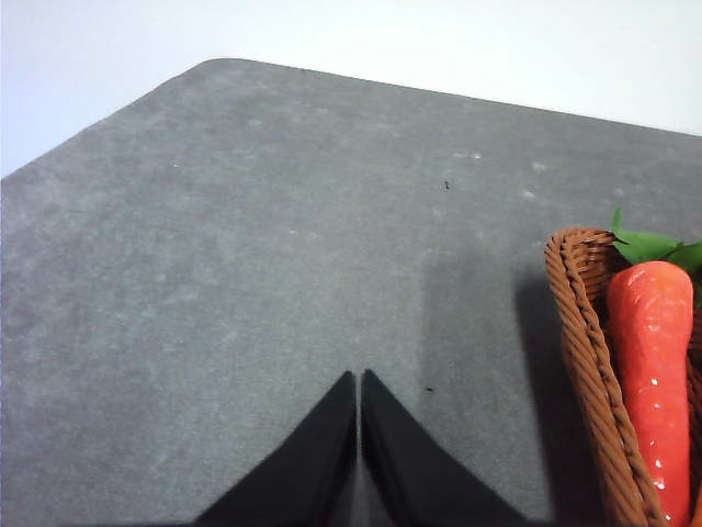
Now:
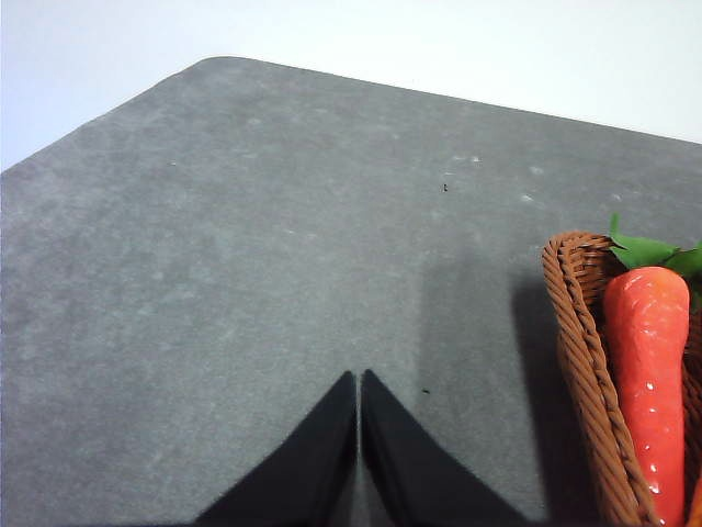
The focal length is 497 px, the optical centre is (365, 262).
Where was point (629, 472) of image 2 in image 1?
[633, 468]
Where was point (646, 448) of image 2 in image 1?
[651, 444]
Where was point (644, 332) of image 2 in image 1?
[648, 327]
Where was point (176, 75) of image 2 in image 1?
[176, 77]
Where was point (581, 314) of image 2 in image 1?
[584, 310]
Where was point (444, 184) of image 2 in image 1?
[446, 182]
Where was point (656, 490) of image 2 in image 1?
[661, 486]
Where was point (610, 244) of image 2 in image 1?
[613, 239]
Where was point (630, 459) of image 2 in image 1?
[634, 455]
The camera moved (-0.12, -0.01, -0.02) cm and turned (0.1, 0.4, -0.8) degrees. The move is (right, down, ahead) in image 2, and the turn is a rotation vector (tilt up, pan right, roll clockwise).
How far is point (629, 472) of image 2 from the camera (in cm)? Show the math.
Same point in image 1: (633, 468)
Lens distortion: small
With the camera's turn undone = (633, 468) rotated by (-0.1, -0.4, 0.8) degrees = (626, 472)
Shift in x = 626 - 629 = -3 px, too small to triangulate
Estimated depth ≈ 17.5 cm
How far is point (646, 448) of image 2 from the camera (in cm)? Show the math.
Same point in image 1: (651, 444)
Lens distortion: small
With the camera's turn undone = (651, 444) rotated by (-0.1, -0.4, 0.8) degrees = (644, 448)
Shift in x = 644 - 646 = -2 px, too small to triangulate
Estimated depth ≈ 21.7 cm
